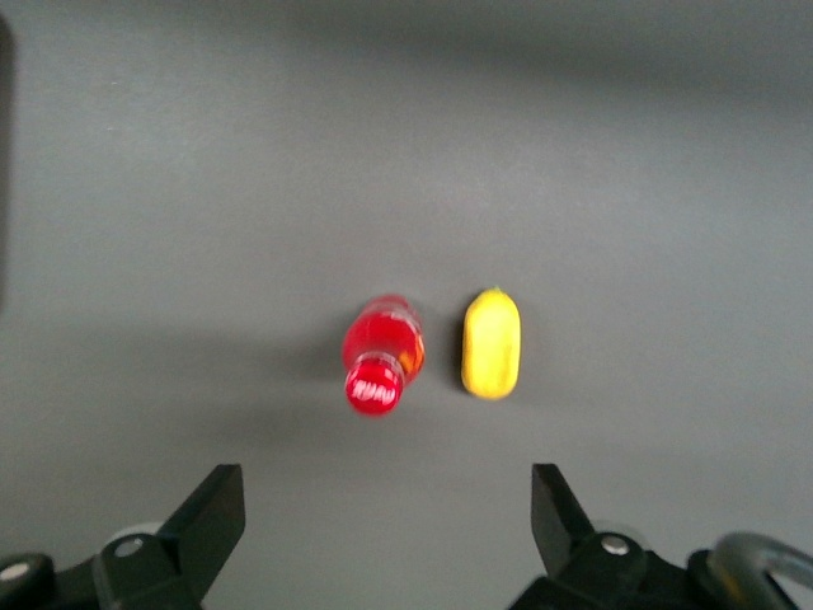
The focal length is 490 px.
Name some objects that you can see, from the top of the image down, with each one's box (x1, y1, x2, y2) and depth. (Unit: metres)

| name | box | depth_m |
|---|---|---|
| yellow plastic toy | [461, 287, 521, 400] | 0.370 |
| red bottle | [343, 295, 424, 416] | 0.259 |

